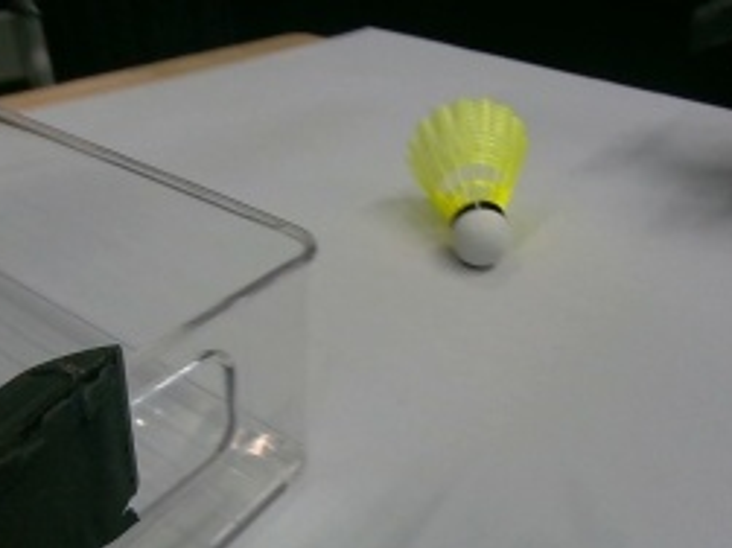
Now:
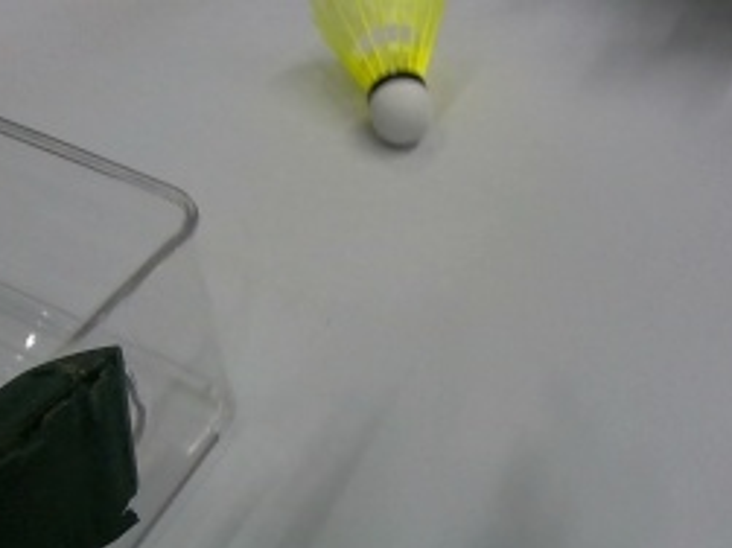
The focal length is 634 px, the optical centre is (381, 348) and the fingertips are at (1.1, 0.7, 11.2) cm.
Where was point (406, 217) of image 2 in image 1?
[481, 324]
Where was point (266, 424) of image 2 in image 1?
[334, 483]
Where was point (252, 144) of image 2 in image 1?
[342, 252]
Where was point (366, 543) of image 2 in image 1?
out of view
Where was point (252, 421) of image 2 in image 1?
[320, 478]
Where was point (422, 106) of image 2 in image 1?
[502, 232]
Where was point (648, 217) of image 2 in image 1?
[715, 345]
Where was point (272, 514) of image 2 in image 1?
out of view
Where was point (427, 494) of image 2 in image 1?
out of view
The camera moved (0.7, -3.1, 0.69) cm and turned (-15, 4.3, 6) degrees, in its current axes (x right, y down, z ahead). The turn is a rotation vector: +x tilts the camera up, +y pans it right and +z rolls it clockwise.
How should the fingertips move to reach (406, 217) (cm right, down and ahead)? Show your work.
Match in image 1: (481, 324)
Lens distortion: small
Without the rotation = (481, 324) rotated by (15, -4.3, -6) degrees = (424, 145)
Shift in y = 145 - 217 = -72 px
Pixels from centre = 145 - 348 = -203 px
Depth = (focal length * move down - pixels from centre * move ahead) / shift = (634 * (-3.1) - (-203) * 0.69) / (-72) = (-1965.4 - (-140.07)) / (-72) = -1825.33 / (-72) = 25.4 cm
Right of the camera = (x - centre x) * depth / focal length = (406 - 381) * 25.4 / 634 = 1.0 cm
Down from the camera = (y - centre y) * depth / focal length = (217 - 348) * 25.4 / 634 = -5.2 cm
Offset = (right, down, depth) - fingertips = (1.0, -5.2, 25.4) - (1.1, 0.7, 11.2) = (-0.1, -5.9, 14.2) cm
Between the fingers? no
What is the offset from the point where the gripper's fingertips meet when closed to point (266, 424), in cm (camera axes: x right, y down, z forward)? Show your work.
Match in image 1: (334, 483)
Lens distortion: small
Without the rotation = (334, 483) rotated by (15, -4.3, -6) degrees = (293, 322)
Shift in y = 322 - 424 = -102 px
Pixels from centre = 322 - 348 = -26 px
Depth = (focal length * move down - pixels from centre * move ahead) / shift = (634 * (-3.1) - (-26) * 0.69) / (-102) = (-1965.4 - (-17.94)) / (-102) = -1947.46 / (-102) = 19.1 cm
Right of the camera = (x - centre x) * depth / focal length = (266 - 381) * 19.1 / 634 = -3.5 cm
Down from the camera = (y - centre y) * depth / focal length = (424 - 348) * 19.1 / 634 = 2.3 cm
Offset = (right, down, depth) - fingertips = (-3.5, 2.3, 19.1) - (1.1, 0.7, 11.2) = (-4.6, 1.6, 7.9) cm
Between the fingers? no
